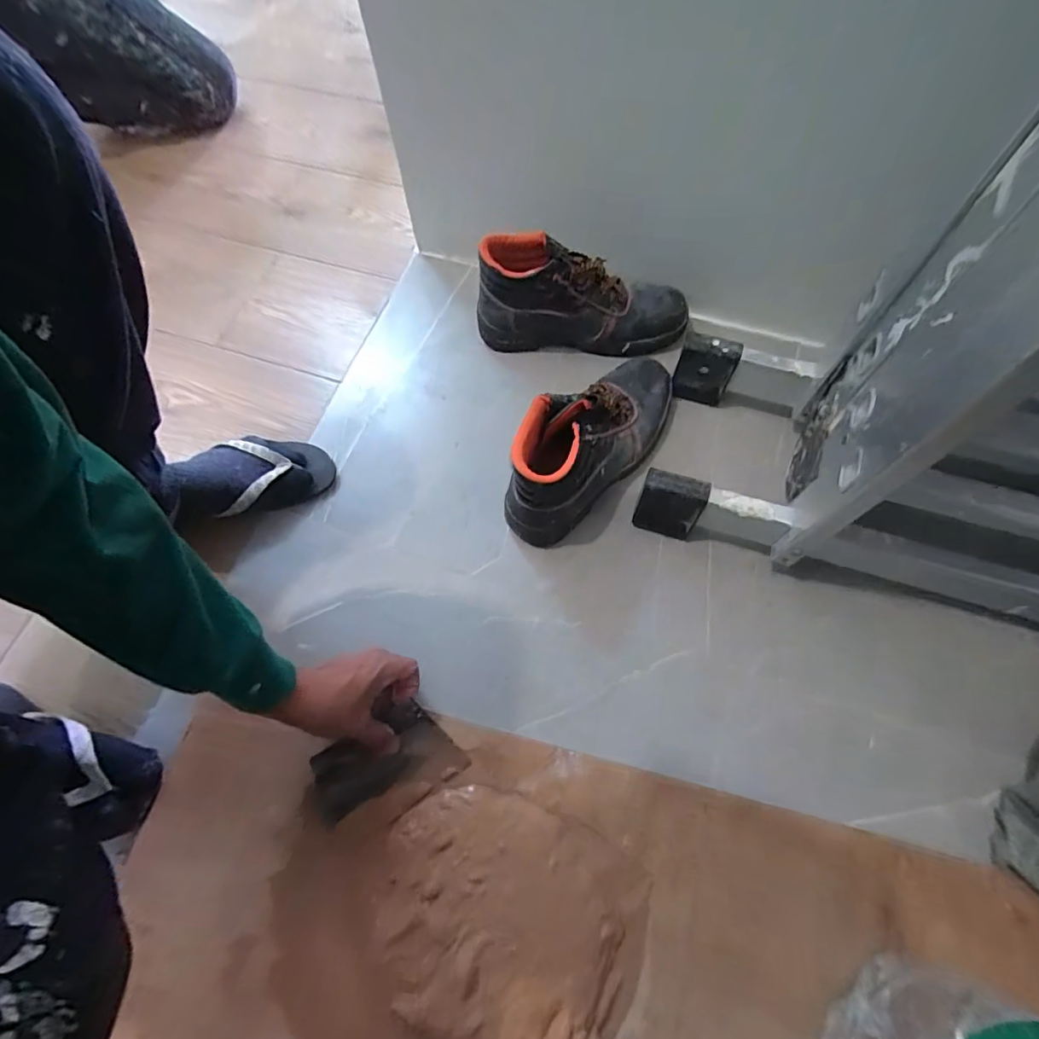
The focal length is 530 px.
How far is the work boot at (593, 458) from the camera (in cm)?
62.7
